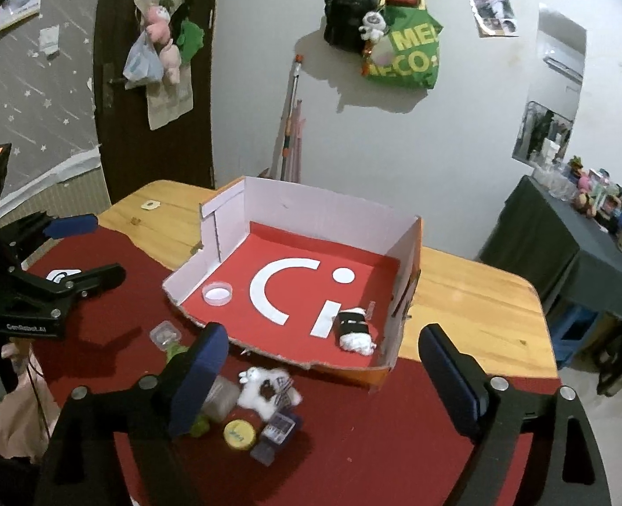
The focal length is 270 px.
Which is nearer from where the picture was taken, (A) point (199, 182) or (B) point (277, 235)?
(B) point (277, 235)

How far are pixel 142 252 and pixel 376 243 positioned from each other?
352mm

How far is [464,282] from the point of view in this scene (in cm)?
36.3

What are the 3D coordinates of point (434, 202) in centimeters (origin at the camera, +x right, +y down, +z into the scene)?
(56.3, -23.5, 115.1)

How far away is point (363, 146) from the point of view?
1.126 metres

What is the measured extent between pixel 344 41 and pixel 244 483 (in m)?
1.164

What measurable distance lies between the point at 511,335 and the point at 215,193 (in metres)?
0.430

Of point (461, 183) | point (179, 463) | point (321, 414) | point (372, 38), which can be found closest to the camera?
point (179, 463)

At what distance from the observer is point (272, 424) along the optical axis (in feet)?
0.618

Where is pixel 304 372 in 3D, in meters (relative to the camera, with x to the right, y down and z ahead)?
(-0.007, 0.115, 0.247)

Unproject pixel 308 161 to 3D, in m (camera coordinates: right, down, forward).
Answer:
(-0.015, -0.427, 1.231)

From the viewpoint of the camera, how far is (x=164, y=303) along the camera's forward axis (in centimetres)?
29.7

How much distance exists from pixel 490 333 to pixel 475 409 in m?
0.301

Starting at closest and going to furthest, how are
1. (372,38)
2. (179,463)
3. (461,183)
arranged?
(179,463), (372,38), (461,183)

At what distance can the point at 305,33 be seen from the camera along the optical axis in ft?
2.891

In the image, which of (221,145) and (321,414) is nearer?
(321,414)

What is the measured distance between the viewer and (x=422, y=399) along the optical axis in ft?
0.731

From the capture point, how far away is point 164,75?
84.3 centimetres

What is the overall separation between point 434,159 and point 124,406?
4.058ft

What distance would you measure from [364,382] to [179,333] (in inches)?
7.70

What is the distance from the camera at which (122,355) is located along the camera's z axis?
0.216 m

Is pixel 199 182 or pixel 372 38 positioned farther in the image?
pixel 199 182

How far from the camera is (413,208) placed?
1.210 metres
